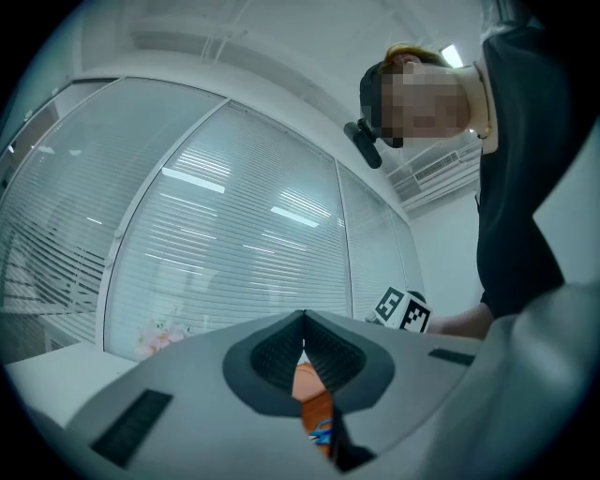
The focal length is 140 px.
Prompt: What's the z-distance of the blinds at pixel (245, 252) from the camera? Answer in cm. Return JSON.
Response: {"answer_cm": 52.5}

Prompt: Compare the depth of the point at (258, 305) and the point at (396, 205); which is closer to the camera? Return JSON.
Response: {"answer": "point at (258, 305)"}

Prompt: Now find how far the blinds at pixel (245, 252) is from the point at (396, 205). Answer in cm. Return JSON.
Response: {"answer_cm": 222.1}

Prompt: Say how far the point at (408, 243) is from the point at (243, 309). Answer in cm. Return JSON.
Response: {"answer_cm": 216.7}

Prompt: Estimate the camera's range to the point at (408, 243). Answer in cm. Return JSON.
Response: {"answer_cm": 173.3}

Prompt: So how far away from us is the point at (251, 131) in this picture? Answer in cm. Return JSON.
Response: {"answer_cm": 73.3}

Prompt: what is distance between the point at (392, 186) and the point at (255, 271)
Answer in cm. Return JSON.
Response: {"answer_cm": 269.2}

